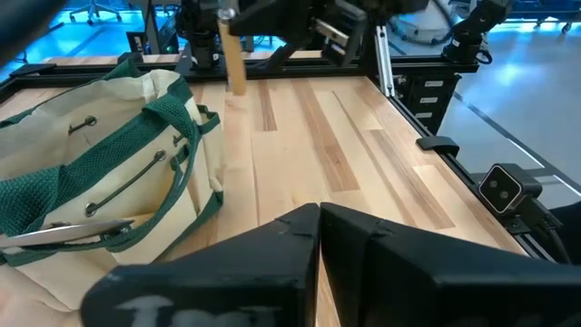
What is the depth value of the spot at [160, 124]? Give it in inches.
About 8.8 inches.

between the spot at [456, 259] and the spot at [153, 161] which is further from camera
The spot at [153, 161].

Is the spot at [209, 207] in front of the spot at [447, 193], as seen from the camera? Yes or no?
Yes.

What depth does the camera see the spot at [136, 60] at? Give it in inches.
About 27.0 inches.

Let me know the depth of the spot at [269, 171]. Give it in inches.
About 15.7 inches.

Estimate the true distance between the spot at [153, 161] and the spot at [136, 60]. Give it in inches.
About 23.2 inches.

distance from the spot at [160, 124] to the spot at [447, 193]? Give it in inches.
About 13.3 inches.

